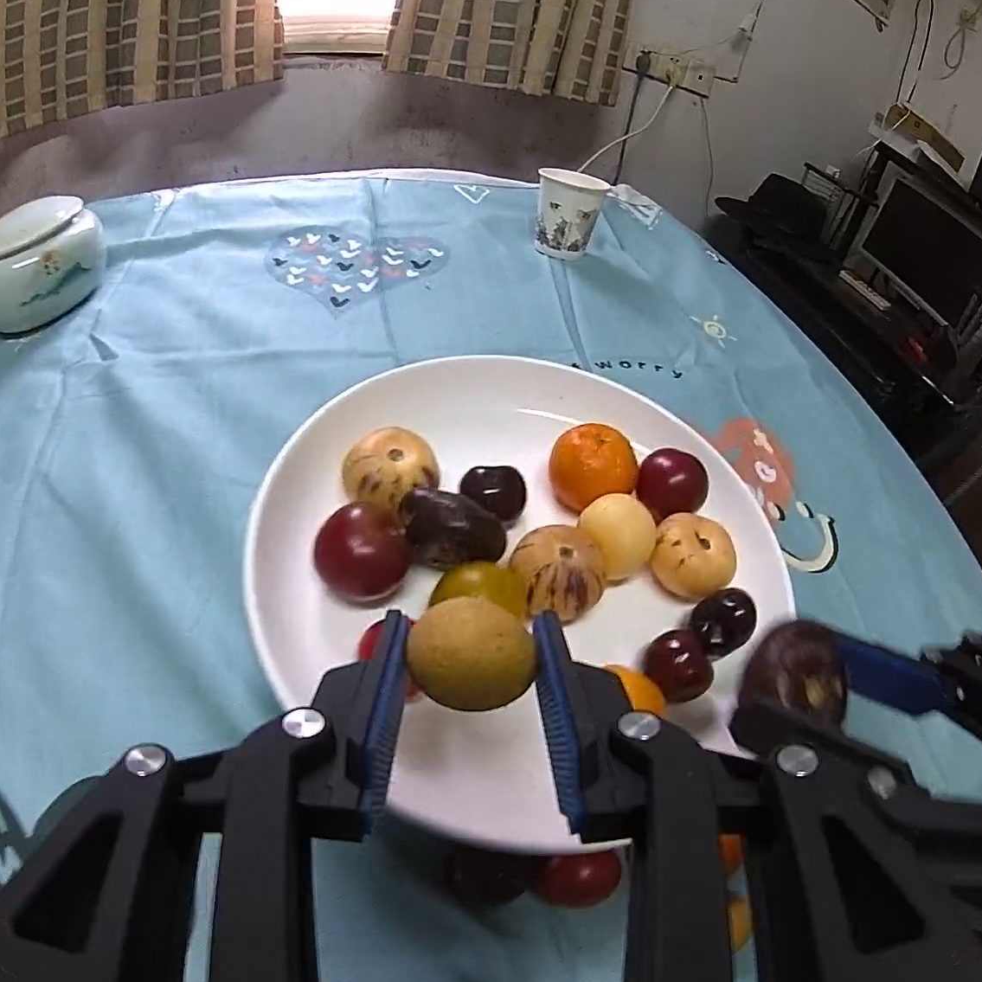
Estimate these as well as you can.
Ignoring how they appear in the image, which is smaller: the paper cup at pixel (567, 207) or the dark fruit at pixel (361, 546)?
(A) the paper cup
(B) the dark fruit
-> (B)
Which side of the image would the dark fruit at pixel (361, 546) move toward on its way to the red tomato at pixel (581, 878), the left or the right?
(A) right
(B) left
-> (A)
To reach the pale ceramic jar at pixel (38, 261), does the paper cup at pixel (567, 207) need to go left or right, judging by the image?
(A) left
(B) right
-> (A)
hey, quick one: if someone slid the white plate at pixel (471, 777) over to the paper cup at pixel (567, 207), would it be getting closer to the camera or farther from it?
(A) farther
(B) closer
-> (A)
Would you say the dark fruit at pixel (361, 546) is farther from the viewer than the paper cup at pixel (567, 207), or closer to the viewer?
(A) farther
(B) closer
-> (B)
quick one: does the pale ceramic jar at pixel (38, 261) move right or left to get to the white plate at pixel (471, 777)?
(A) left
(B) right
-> (B)
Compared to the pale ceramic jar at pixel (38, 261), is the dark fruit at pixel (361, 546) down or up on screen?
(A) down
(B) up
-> (A)
